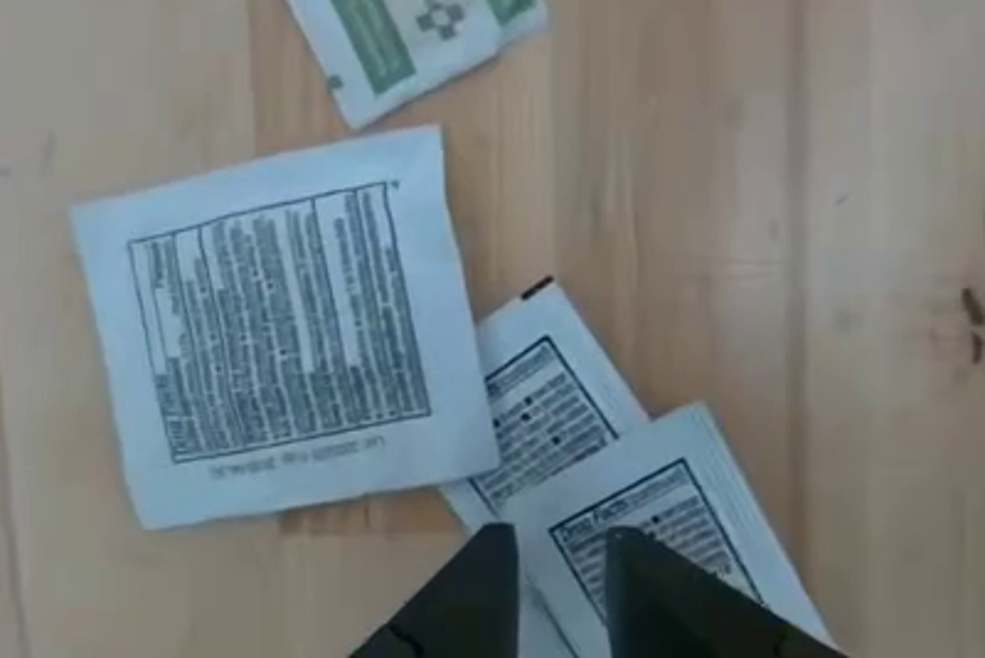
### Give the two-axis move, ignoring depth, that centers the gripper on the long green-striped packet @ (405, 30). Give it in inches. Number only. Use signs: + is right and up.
(-0.9, +2.6)

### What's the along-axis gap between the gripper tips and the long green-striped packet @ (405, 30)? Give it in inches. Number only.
1.0

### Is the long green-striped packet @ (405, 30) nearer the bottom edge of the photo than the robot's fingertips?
no

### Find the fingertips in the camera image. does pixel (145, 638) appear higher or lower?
lower

